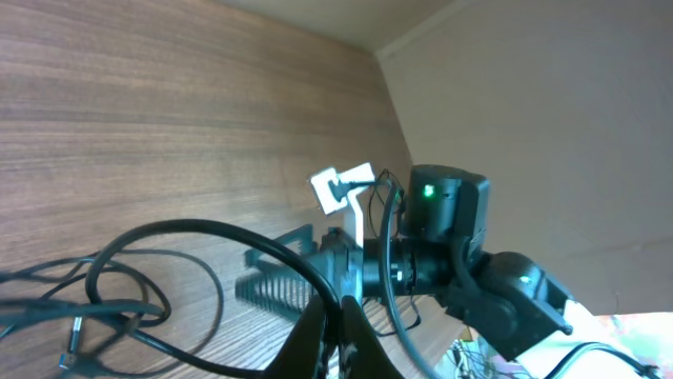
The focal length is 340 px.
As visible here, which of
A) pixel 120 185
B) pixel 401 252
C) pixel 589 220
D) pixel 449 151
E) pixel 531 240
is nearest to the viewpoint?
pixel 401 252

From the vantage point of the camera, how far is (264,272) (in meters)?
0.264

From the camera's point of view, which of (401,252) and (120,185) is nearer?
(401,252)

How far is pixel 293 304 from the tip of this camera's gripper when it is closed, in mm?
175

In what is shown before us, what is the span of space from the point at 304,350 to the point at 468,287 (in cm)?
24.8

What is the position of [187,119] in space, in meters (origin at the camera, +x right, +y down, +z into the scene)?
(-0.211, -0.100, 0.479)

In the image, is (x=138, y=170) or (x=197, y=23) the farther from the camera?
(x=197, y=23)

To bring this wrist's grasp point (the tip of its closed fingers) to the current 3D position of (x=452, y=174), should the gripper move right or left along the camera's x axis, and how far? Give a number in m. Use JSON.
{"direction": "right", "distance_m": 0.104}

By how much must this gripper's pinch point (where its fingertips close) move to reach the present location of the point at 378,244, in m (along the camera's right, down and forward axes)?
(0.037, 0.014, 0.204)

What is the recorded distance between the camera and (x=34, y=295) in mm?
314

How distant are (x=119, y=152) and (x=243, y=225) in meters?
0.183

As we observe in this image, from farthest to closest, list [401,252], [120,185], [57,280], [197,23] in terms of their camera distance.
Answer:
1. [197,23]
2. [120,185]
3. [57,280]
4. [401,252]

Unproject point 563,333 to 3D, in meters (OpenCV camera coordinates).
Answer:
(0.171, 0.108, 0.256)

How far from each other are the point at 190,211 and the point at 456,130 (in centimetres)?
66.6

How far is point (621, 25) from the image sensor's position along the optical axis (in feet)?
2.126

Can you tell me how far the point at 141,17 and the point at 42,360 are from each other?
429 mm

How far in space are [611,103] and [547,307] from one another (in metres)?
0.619

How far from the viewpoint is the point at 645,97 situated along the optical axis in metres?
0.641

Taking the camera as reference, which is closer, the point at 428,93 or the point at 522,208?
the point at 522,208

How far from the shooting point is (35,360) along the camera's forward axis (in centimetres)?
30.2

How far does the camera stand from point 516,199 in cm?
79.0

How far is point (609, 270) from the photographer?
2.302 feet

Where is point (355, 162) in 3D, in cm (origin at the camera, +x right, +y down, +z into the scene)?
(4.1, -6.0, 74.4)

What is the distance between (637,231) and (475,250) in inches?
23.42

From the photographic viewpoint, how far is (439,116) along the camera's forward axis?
0.881 m

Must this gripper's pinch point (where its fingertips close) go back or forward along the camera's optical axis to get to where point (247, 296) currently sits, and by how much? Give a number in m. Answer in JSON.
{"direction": "forward", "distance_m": 0.173}

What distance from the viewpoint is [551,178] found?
744 millimetres
